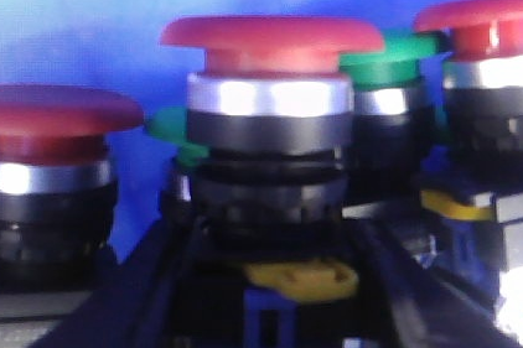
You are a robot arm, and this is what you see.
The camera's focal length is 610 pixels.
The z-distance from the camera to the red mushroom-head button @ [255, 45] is 3.7 inches.
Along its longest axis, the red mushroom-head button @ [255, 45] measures 1.4 inches.
